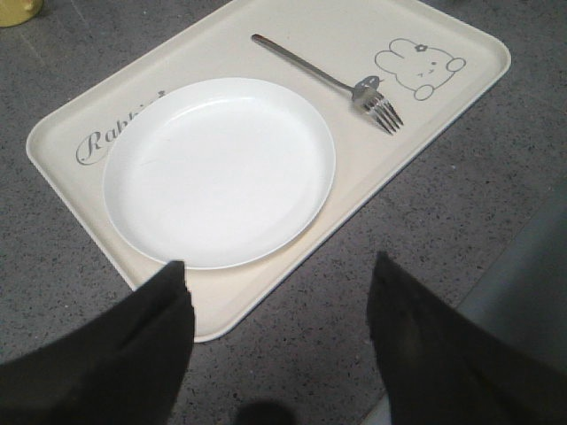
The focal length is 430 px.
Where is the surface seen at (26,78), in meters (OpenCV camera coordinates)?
(-0.264, -0.117, 0.448)

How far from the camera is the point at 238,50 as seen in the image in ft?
1.439

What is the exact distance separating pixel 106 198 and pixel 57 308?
0.279 feet

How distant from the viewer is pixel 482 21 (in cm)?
43.0

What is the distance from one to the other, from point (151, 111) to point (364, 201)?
0.199m

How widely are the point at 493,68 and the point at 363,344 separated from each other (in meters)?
0.274

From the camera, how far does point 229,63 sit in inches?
16.93

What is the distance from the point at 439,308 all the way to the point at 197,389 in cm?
22.8

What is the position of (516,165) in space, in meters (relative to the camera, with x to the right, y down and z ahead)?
(0.181, -0.022, 0.341)

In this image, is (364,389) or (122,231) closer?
(364,389)

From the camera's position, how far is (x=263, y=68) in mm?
422

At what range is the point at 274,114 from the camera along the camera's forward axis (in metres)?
0.383

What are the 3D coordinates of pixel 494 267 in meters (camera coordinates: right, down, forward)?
(0.144, 0.051, 0.299)

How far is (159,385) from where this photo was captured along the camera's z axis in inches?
3.57

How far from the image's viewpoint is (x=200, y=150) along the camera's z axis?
1.218ft

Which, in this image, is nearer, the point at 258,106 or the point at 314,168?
the point at 314,168

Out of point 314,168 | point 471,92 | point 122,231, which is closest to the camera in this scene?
point 122,231

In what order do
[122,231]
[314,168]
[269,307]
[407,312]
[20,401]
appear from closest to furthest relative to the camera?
1. [20,401]
2. [407,312]
3. [269,307]
4. [122,231]
5. [314,168]

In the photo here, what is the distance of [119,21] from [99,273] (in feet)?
0.990

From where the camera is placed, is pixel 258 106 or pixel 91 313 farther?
pixel 258 106

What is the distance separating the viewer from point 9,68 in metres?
0.459

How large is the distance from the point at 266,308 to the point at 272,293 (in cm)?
1.1

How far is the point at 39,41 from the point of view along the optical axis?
1.572 feet
